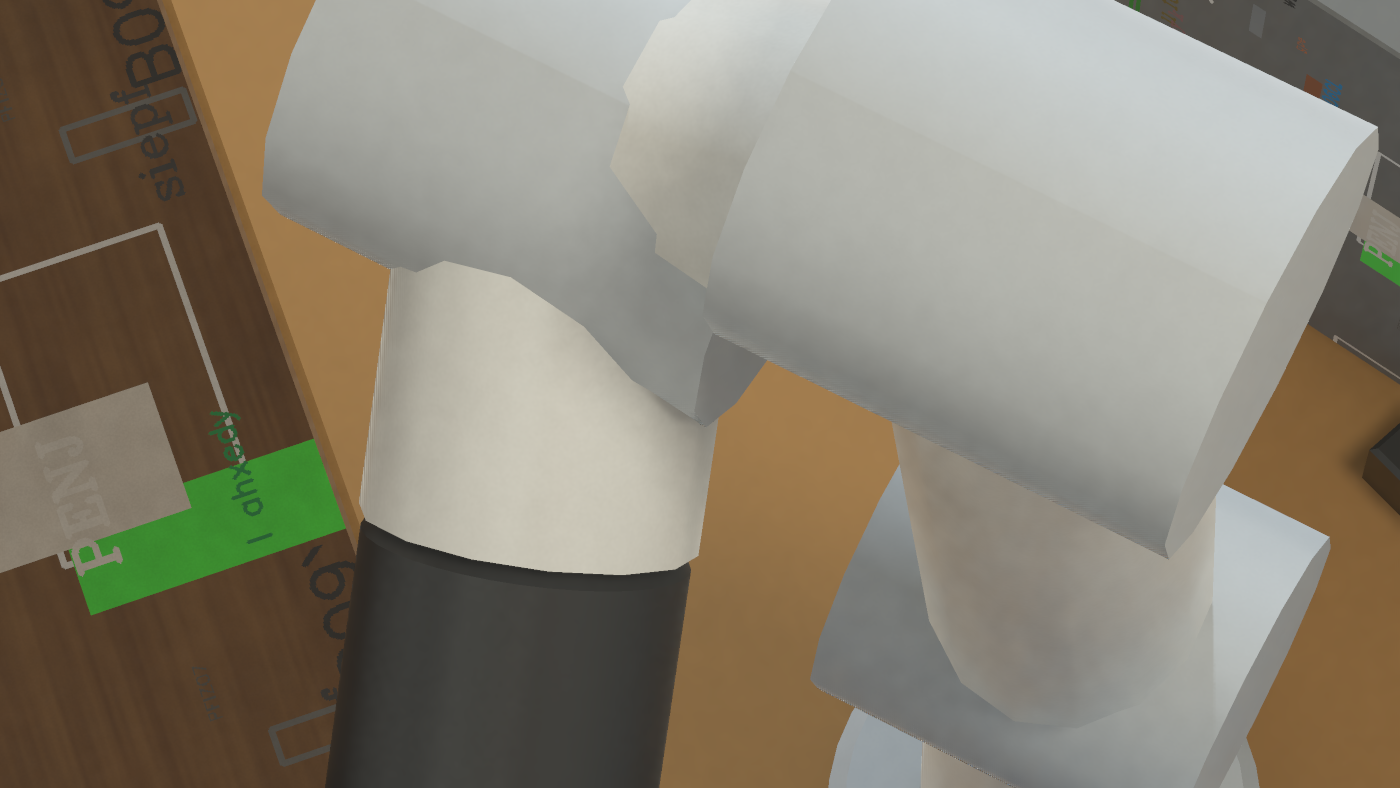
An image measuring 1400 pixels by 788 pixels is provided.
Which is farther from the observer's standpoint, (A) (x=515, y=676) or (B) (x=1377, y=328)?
(B) (x=1377, y=328)

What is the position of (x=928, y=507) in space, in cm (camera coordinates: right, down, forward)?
(4.0, 2.0, 105.8)

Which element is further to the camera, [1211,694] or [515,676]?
[1211,694]

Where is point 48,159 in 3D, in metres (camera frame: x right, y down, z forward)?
(-0.238, -0.086, 2.230)

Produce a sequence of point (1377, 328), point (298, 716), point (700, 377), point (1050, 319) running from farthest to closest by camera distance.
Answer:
point (298, 716), point (1377, 328), point (700, 377), point (1050, 319)

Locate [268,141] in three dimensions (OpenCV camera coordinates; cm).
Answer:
(-6.9, -4.1, 98.1)

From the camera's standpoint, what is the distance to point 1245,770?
1.362 m

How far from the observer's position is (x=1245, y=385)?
3.056 ft

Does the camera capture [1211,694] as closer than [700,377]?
No

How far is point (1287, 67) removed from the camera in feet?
4.323

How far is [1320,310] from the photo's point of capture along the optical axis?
1.422m

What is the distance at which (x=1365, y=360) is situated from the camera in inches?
56.30

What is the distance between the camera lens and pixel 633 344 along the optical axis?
38.33 inches

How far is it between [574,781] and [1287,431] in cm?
46.1

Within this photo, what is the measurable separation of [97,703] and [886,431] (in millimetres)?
780

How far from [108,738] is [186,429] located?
4.66 inches

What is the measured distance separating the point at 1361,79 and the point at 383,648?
1.223 ft

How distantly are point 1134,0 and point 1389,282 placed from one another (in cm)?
9.5

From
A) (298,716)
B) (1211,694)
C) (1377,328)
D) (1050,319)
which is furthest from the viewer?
(298,716)

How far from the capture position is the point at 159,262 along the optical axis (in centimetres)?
221.5

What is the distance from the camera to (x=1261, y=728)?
4.597ft

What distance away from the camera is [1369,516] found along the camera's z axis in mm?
1419
